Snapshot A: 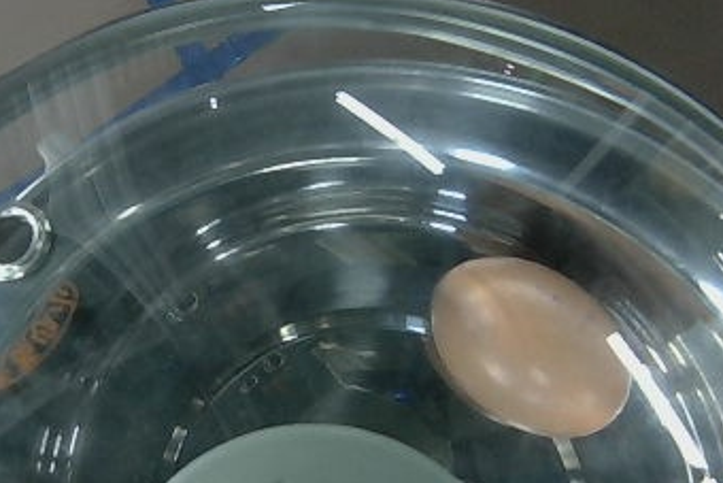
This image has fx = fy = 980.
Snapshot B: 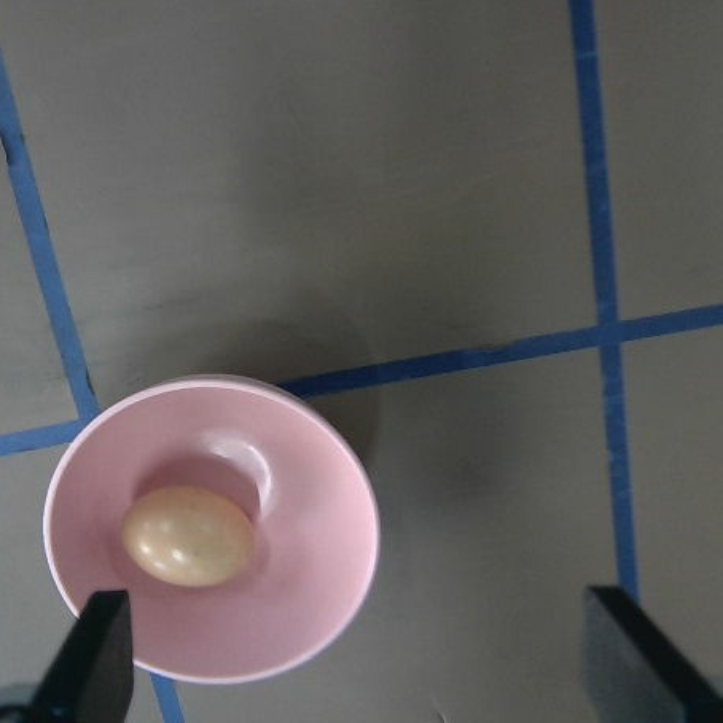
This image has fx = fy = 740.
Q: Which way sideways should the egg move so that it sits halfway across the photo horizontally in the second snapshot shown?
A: right
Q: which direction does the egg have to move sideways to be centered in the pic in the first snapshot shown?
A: left
